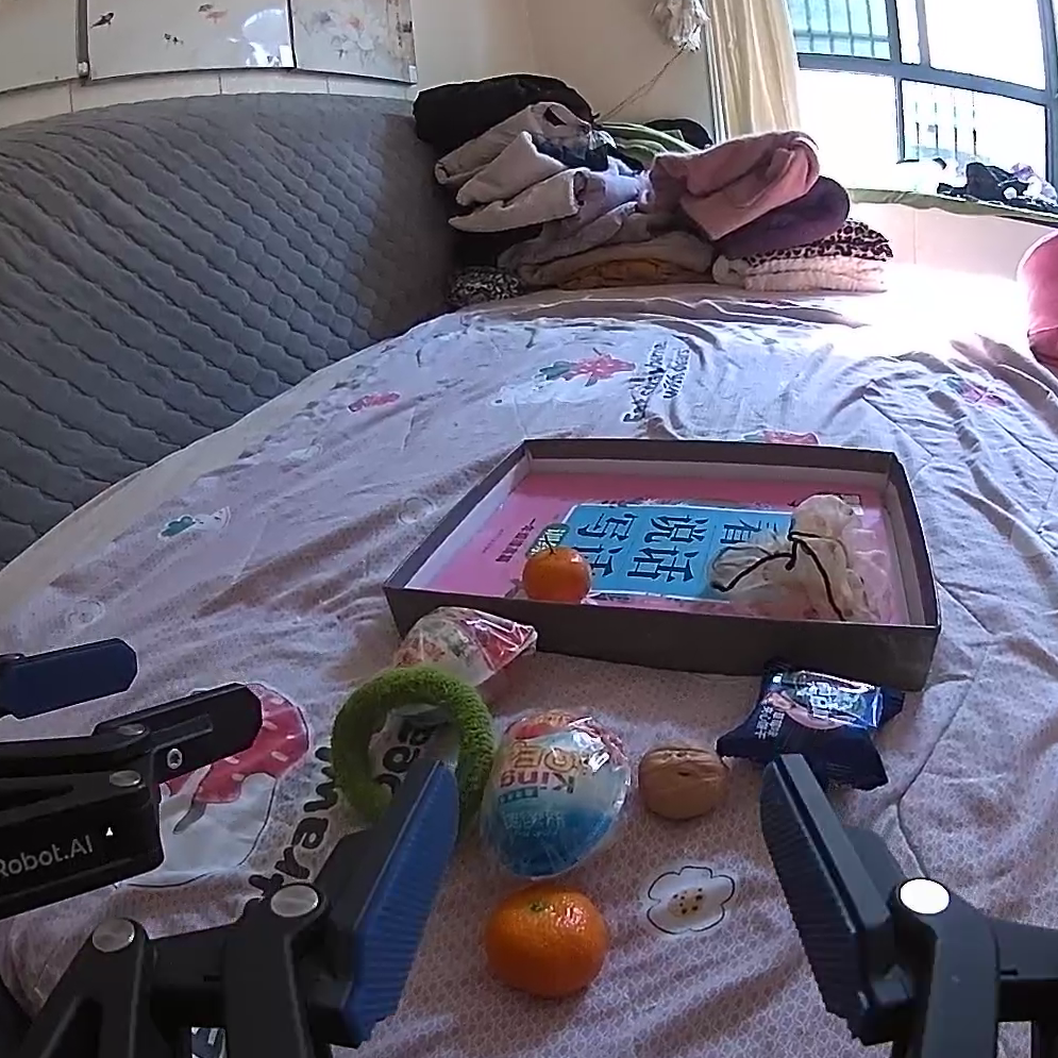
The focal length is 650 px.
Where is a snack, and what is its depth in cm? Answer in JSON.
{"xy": [557, 787], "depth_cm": 21.5}
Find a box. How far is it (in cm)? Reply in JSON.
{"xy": [469, 561], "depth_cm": 43.0}
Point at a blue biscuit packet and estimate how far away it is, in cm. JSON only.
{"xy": [823, 720], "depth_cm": 24.8}
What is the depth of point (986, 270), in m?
2.276
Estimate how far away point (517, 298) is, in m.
1.328
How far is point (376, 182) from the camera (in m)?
1.115
